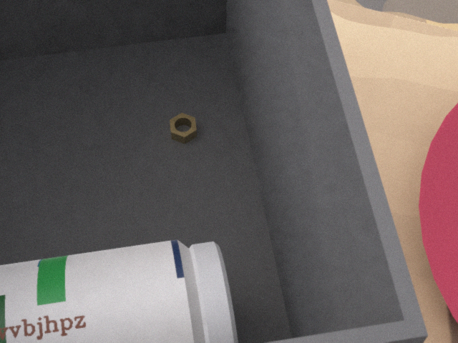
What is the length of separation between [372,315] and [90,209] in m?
0.260

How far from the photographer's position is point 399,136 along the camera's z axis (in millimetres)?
530

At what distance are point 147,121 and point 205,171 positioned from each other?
53mm

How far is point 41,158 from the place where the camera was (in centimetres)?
51.3

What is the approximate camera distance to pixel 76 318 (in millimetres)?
368

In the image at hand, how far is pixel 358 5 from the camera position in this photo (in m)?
1.390

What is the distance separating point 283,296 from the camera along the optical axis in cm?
46.6

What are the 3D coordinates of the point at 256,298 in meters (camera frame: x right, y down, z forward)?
(0.016, 0.072, 0.469)

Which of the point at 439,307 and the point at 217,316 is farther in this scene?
the point at 439,307

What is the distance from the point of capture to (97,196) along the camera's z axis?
1.642ft

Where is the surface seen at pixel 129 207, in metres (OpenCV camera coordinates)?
(-0.060, 0.022, 0.497)

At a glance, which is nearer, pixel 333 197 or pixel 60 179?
pixel 333 197

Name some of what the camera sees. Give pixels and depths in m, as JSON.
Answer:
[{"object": "nut", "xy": [181, 121], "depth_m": 0.524}]

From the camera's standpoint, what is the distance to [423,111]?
0.540 meters

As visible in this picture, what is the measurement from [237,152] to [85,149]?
0.095 metres

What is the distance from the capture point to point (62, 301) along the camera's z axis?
0.372 meters

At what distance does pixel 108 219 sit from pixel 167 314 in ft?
0.442

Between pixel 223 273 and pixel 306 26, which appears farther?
pixel 223 273
